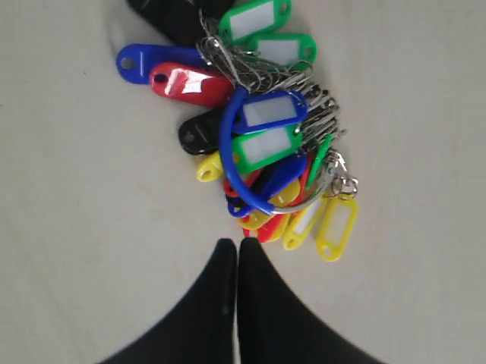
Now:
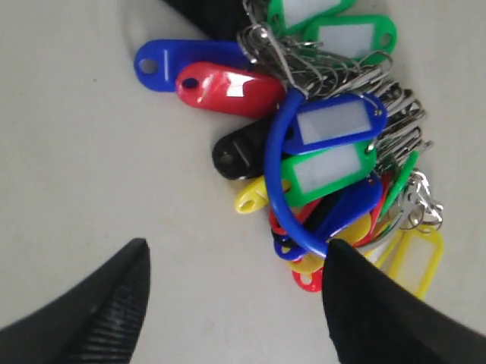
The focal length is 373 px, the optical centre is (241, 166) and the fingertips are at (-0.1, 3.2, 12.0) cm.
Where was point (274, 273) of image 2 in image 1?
[228, 228]
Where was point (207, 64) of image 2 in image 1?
[174, 64]
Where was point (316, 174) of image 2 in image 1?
[258, 149]
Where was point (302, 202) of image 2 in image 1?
[249, 170]
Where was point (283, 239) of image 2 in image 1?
[235, 200]
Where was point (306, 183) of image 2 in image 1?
[251, 156]
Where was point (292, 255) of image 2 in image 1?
[242, 212]
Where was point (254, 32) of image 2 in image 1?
[208, 42]
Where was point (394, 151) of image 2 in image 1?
[316, 135]
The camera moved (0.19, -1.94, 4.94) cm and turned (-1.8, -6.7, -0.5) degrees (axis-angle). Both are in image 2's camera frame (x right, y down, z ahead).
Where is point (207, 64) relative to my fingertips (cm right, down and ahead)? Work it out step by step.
Match in image 1: (174, 64)
Lens distortion: small
Corrected for the turn = (174, 64) rotated by (1.8, 6.7, 0.5) degrees = (219, 52)
Disparity in x = 219 − 207 = 12 px
Pixels from centre = 219 − 241 = -22 px
Depth = (focal length × move right − pixels from centre × move ahead) / disparity = (373 × 0.19 − (-22) × 4.94) / 12 = (70.87 − (-108.68)) / 12 = 179.55 / 12 = 15.0 cm
Right of the camera = (x − centre x) × depth / focal length = (207 − 241) × 15.0 / 373 = -1.4 cm
Down from the camera = (y − centre y) × depth / focal length = (64 − 166) × 15.0 / 373 = -4.1 cm
Offset = (right, down, depth) − fingertips = (-1.4, -4.1, 15.0) − (-0.1, 3.2, 12.0) = (-1.3, -7.3, 3.0) cm
Between the fingers? no
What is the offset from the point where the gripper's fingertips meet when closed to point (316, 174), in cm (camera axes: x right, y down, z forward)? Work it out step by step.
Match in image 1: (258, 149)
Lens distortion: small
Corrected for the turn = (258, 149) rotated by (1.8, 6.7, 0.5) degrees = (302, 137)
Disparity in y = 137 − 174 = -37 px
Pixels from centre = 137 − 166 = -29 px
Depth = (focal length × move down − pixels from centre × move ahead) / disparity = (373 × (-1.94) − (-29) × 4.94) / (-37) = (-723.62 − (-143.26)) / (-37) = -580.36 / (-37) = 15.7 cm
Right of the camera = (x − centre x) × depth / focal length = (316 − 241) × 15.7 / 373 = 3.2 cm
Down from the camera = (y − centre y) × depth / focal length = (174 − 166) × 15.7 / 373 = 0.3 cm
Offset = (right, down, depth) − fingertips = (3.2, 0.3, 15.7) − (-0.1, 3.2, 12.0) = (3.3, -2.9, 3.7) cm
Between the fingers? no
